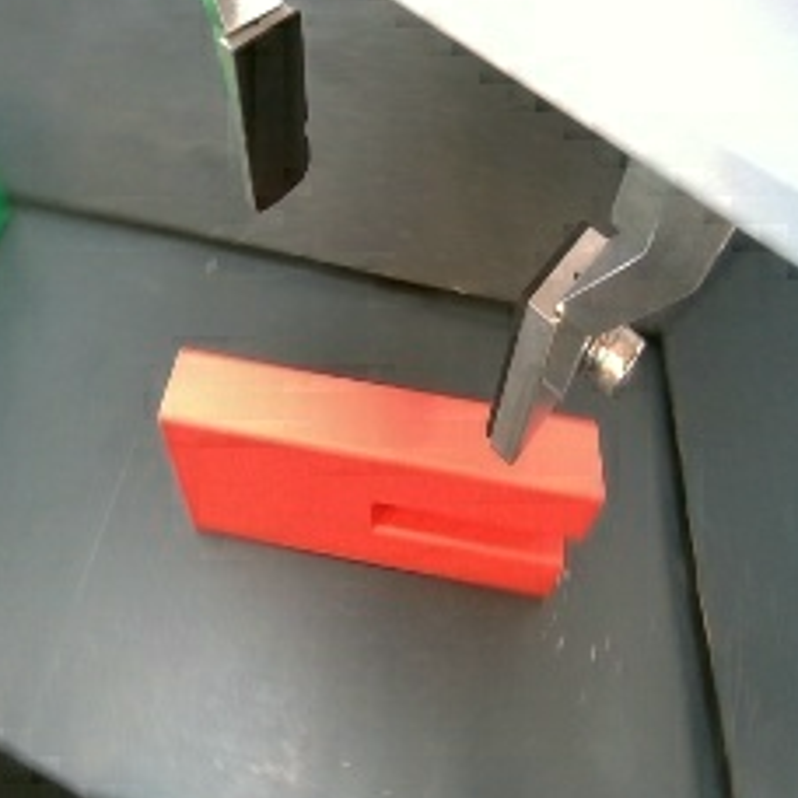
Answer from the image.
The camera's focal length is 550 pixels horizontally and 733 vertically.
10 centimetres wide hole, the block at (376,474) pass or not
Yes
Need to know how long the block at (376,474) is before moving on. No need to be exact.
Roughly 15 centimetres.
